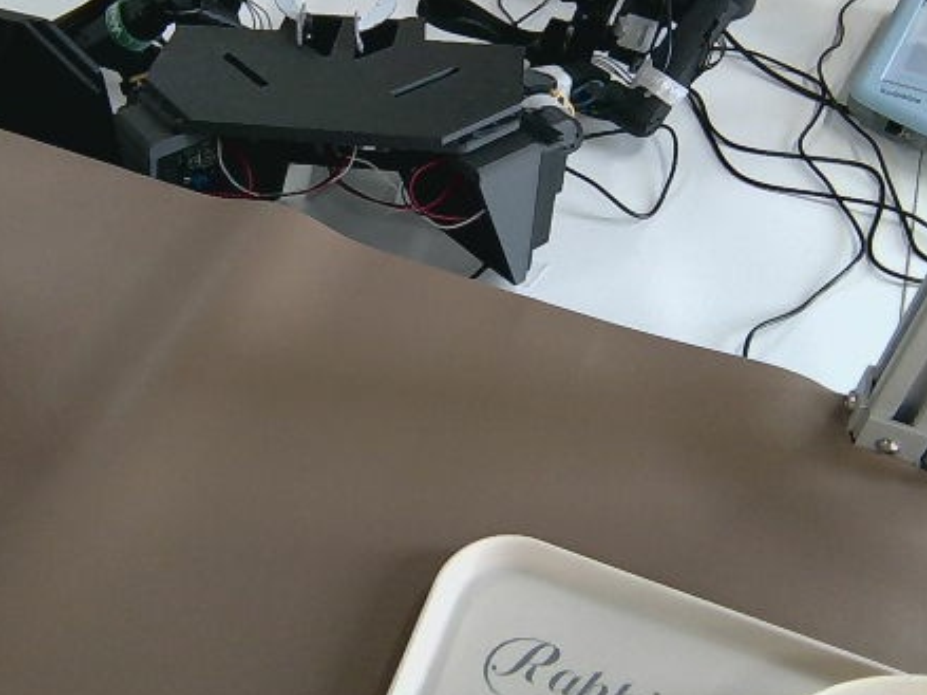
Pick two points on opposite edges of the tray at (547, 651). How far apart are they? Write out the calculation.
True size ≈ 18.4 cm
Opposite edges: (409, 646), (887, 673)
Size in the image = √((887 − 409)² + (673 − 646)²) = 479 px
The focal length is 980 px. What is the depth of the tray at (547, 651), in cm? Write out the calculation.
Depth = focal length × true size ÷ size in the image = 980 × 18.4 ÷ 479 = 37.6 cm
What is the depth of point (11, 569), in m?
0.418
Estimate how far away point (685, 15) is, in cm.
73.7
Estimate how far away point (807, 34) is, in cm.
88.5
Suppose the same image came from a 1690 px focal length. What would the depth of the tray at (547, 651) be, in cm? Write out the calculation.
Depth = focal length × true size ÷ size in the image = 1690 × 18.4 ÷ 479 = 64.9 cm
